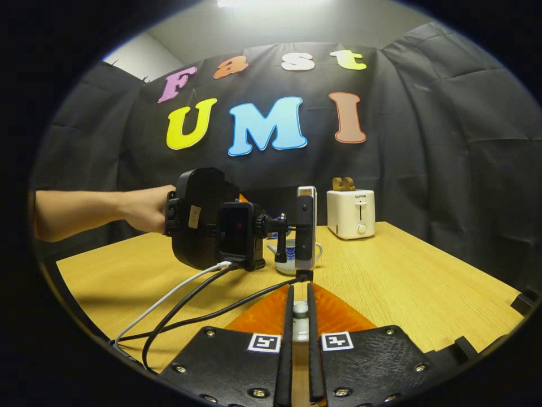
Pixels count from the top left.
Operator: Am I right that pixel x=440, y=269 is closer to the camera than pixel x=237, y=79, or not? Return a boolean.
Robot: True
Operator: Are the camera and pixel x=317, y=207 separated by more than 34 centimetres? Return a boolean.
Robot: True
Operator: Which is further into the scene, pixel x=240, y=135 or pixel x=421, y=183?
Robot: Pixel x=240, y=135.
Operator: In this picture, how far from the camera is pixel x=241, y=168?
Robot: 78.0 centimetres.
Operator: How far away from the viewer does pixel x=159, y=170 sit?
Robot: 83.7 centimetres.
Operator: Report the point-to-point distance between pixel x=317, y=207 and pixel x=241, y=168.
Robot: 38.4 centimetres.
